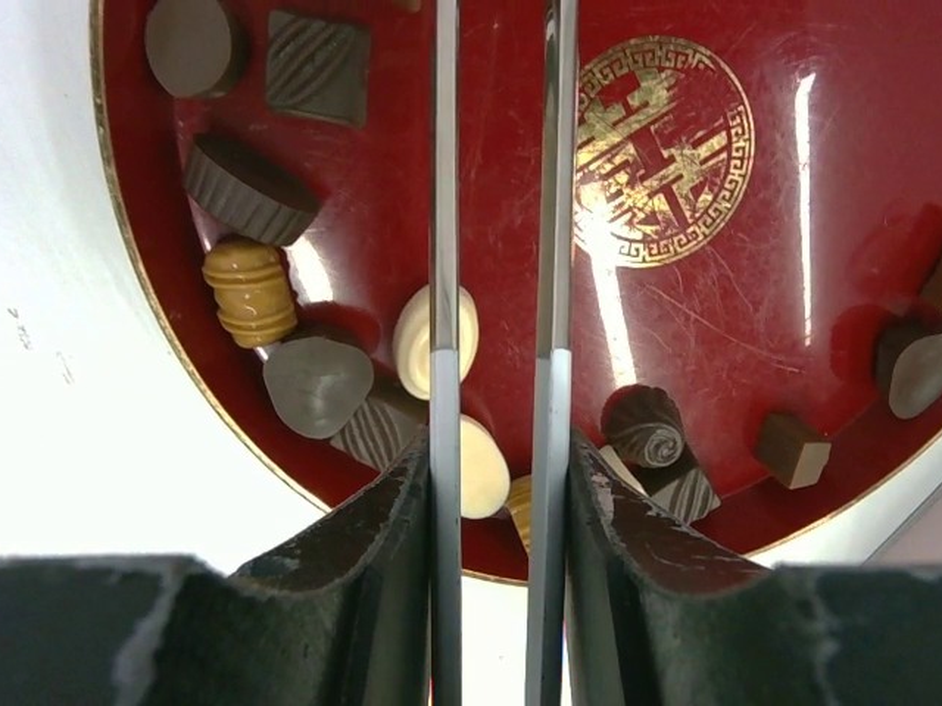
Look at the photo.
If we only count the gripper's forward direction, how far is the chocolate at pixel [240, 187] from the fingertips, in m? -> 0.056 meters
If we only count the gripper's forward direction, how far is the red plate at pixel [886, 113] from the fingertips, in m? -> 0.114 meters
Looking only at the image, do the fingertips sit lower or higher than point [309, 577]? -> Higher
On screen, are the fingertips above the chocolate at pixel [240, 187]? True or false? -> False
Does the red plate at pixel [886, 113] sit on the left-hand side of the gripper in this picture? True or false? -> False
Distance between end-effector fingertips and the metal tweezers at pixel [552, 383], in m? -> 0.042 meters
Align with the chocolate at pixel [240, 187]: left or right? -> Left
